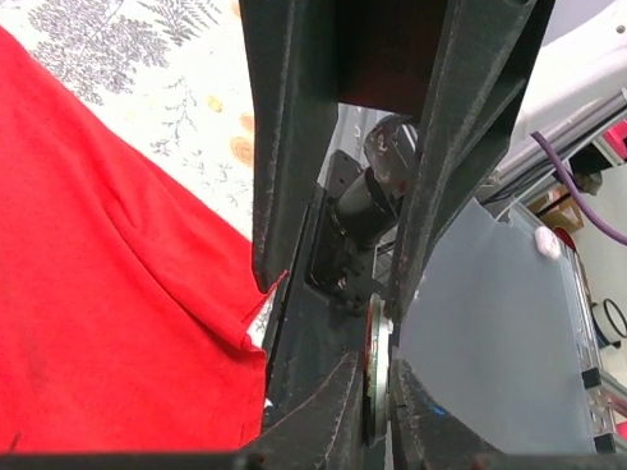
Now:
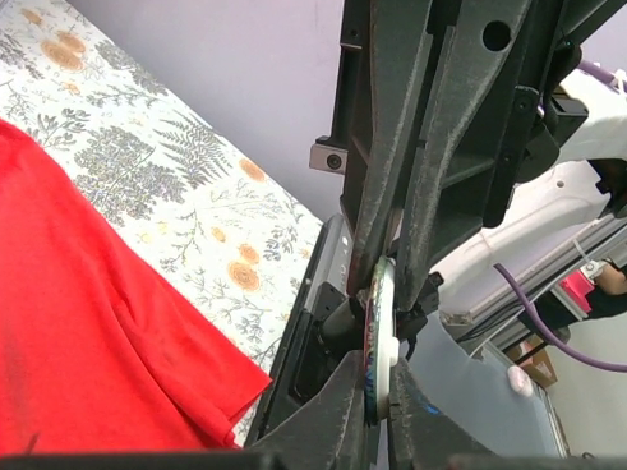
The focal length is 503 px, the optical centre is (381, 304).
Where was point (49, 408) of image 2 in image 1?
[55, 327]
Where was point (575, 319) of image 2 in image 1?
[609, 165]
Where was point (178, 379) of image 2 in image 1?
[185, 284]
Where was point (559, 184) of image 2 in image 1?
[620, 29]
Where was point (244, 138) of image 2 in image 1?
out of view
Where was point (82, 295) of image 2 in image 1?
[68, 197]
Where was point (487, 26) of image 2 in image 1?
moved
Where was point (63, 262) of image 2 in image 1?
[39, 159]
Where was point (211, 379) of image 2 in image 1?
[222, 277]
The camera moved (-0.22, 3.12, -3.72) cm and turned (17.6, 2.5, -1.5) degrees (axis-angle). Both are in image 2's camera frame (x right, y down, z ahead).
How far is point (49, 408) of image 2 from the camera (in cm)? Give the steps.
Same point in image 1: (55, 327)
Lens distortion: small
Corrected for the turn = (55, 327) rotated by (-17.6, -2.5, 1.5) degrees = (-2, 483)
Shift in y = 483 - 408 = 75 px
Pixels from centre = 483 - 304 = 179 px
Depth = (focal length · move down - pixels from centre · move ahead) / shift = (503 · 3.12 - 179 · (-3.72)) / 75 = (1569.36 - (-665.88)) / 75 = 2235.24 / 75 = 29.8 cm
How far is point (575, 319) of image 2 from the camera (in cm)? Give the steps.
Same point in image 1: (609, 165)
Lens distortion: small
Corrected for the turn = (609, 165) rotated by (-17.6, -2.5, 1.5) degrees = (577, 329)
Shift in y = 329 - 319 = 10 px
Pixels from centre = 329 - 304 = 25 px
Depth = (focal length · move down - pixels from centre · move ahead) / shift = (503 · 3.12 - 25 · (-3.72)) / 10 = (1569.36 - (-93)) / 10 = 1662.36 / 10 = 166.2 cm
